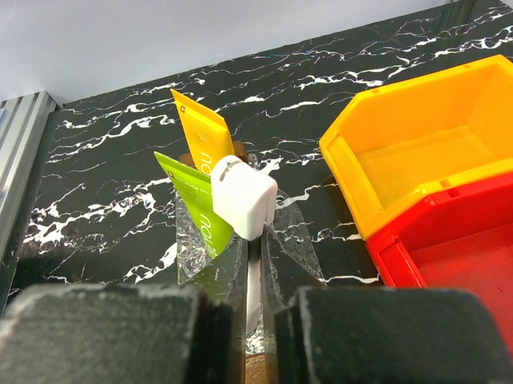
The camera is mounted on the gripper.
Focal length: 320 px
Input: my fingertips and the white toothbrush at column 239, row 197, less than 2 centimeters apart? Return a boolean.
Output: False
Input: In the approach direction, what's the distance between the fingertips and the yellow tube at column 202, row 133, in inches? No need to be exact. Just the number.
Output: 3
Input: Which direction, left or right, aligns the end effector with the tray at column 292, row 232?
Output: right
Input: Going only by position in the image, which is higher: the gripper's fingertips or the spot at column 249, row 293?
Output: The gripper's fingertips
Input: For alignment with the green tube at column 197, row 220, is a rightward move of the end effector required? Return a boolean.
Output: False
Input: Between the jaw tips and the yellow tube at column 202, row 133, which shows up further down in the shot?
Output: The jaw tips
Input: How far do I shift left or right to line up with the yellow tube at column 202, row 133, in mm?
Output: left by 33
